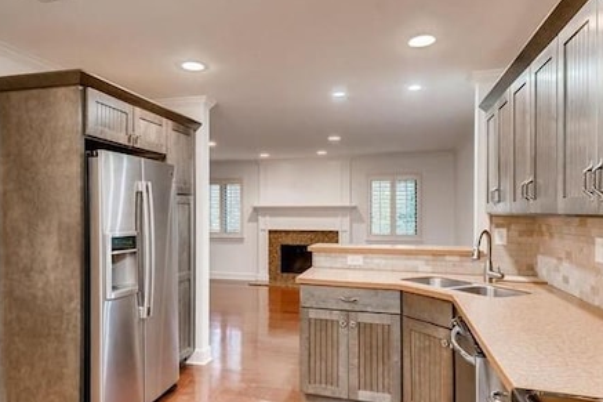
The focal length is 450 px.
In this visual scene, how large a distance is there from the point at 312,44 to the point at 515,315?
1924mm

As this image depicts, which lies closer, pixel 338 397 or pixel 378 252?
pixel 338 397

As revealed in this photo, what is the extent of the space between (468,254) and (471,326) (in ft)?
5.63

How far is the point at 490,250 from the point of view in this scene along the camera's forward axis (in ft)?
10.6

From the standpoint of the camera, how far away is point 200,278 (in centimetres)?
415

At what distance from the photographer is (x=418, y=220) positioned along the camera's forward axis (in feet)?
27.7

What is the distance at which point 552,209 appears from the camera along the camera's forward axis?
202 cm

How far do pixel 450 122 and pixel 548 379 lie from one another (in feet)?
15.3

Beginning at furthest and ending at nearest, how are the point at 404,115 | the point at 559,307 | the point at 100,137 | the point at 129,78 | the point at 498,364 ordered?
the point at 404,115
the point at 129,78
the point at 100,137
the point at 559,307
the point at 498,364

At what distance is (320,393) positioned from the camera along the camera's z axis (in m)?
3.18

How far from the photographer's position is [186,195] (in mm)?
3997

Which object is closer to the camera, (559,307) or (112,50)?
(559,307)

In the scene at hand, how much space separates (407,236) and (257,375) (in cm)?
525

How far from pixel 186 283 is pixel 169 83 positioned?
1.73 m

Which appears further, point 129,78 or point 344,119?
point 344,119

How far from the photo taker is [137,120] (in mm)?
3191

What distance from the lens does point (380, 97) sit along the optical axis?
432 centimetres

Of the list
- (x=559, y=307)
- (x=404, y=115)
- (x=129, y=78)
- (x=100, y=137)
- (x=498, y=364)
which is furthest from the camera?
(x=404, y=115)

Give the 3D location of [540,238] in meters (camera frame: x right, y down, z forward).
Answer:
(1.59, 0.26, 3.20)

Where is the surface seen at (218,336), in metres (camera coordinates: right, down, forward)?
(-0.97, 1.57, 5.12)

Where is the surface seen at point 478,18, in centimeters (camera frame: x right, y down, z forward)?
(96, -99, 263)

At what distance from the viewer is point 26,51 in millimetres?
2877

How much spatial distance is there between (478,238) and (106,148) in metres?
2.80
